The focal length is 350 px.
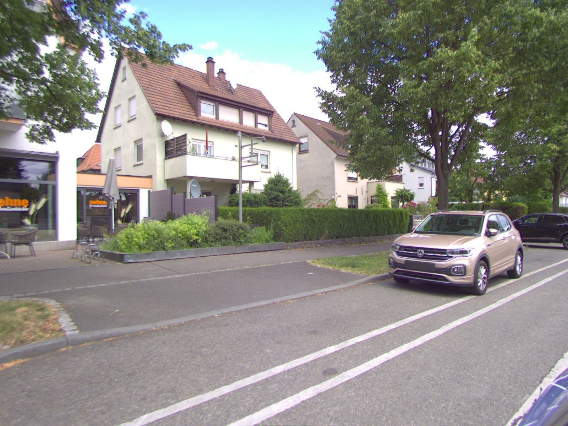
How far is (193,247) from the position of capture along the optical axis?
10431mm

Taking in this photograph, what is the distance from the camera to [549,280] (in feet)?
25.8

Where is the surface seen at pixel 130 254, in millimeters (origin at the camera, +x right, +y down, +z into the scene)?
(-3912, 1011, 8903)

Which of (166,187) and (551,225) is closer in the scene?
(551,225)

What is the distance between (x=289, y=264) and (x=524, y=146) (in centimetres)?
2268

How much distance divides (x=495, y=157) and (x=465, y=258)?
26.7m

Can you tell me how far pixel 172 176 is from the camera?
19061 millimetres

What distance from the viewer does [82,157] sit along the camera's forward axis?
43886mm

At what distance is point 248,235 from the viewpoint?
38.0 feet

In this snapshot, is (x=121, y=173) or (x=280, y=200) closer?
(x=280, y=200)

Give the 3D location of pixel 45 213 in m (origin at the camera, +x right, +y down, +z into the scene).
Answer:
(-9.98, 0.02, 14.61)

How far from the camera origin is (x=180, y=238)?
10.3m

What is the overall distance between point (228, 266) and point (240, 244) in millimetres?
2847

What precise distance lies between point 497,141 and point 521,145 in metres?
1.46

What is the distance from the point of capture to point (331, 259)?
32.1 ft

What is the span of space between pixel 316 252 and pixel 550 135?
1852cm

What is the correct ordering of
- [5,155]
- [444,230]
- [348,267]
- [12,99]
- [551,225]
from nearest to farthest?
[12,99], [444,230], [348,267], [5,155], [551,225]

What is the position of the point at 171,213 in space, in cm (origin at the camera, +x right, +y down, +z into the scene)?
(-557, 0, 1737)

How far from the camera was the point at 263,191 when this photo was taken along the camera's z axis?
2123 cm

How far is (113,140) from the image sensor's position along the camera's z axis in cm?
2399

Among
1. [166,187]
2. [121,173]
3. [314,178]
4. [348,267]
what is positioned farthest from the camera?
[314,178]

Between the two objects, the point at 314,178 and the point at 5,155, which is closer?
the point at 5,155

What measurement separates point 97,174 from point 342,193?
21502 mm
